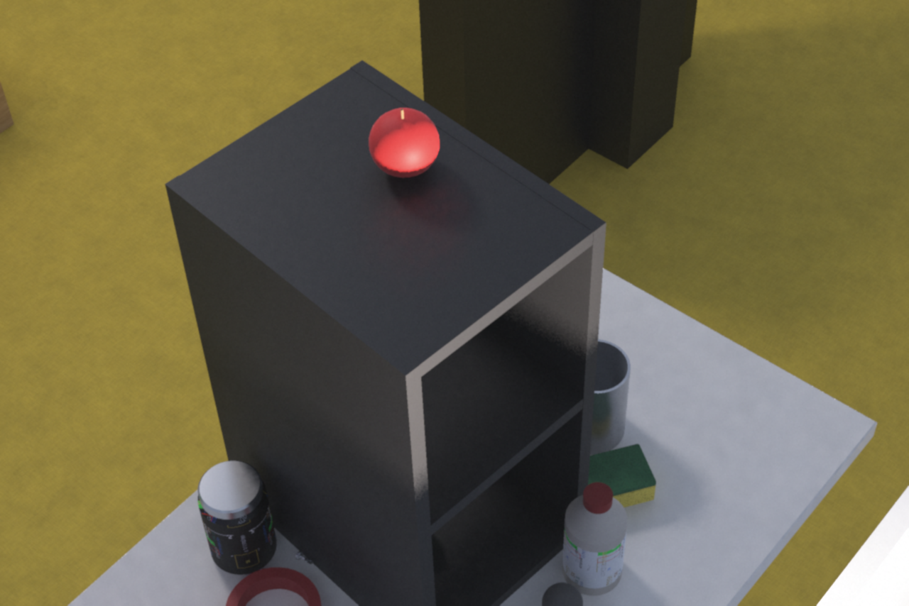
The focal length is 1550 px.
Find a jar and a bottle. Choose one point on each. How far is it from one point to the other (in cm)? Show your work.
Jar: pixel (236, 517), depth ≈ 159.3 cm
Bottle: pixel (594, 541), depth ≈ 157.2 cm
Difference in the image plane ≈ 36.7 cm
Depth difference = 159.3 − 157.2 = 2.1 cm
Total distance = √(difference in the image plane² + depth difference²) = √(36.7² + 2.1²) = 36.8 cm
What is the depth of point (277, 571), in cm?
164.8
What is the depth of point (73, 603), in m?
1.656
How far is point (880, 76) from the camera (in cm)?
322.3
